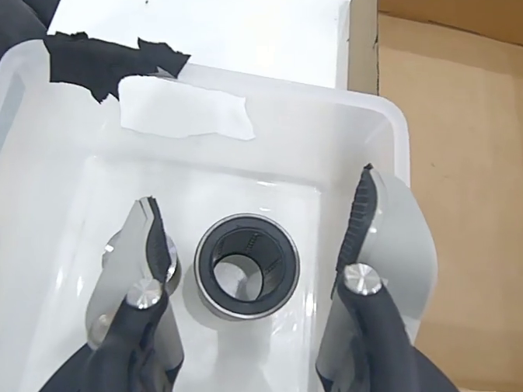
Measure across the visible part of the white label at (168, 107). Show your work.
Actual span: about 7.1 cm
Opposite edges: (120, 106), (246, 109)
Span in the image = sqrt((246 - 120)^2 + (109 - 106)^2) = 126 px
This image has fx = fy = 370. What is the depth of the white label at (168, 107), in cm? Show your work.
Distance from the camera = focal length * actual span / span in the image = 370 * 7.1 / 126 = 20.8 cm
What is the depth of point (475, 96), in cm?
32.1
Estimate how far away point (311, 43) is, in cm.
32.0
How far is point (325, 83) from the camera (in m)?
0.308
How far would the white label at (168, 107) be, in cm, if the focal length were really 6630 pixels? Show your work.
Distance from the camera = focal length * actual span / span in the image = 6630 * 7.1 / 126 = 373.6 cm
